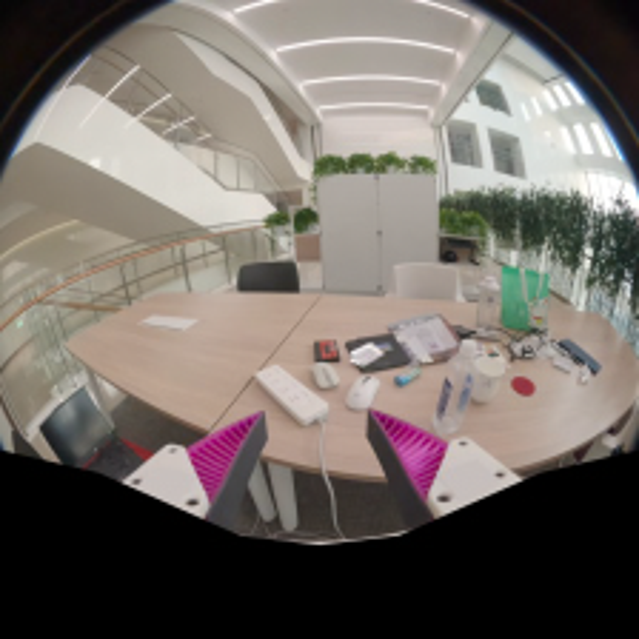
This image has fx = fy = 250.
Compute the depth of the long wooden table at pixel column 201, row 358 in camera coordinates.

2.6 feet

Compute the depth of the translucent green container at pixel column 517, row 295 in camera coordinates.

2.6 feet

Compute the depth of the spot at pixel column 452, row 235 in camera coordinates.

9.3 feet

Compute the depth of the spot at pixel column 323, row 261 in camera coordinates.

10.7 feet

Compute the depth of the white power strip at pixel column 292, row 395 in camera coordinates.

1.9 feet

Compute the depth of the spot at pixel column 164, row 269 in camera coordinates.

9.9 feet

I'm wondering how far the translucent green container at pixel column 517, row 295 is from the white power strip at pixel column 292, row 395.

3.1 feet

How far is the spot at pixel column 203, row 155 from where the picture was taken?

11.0 feet

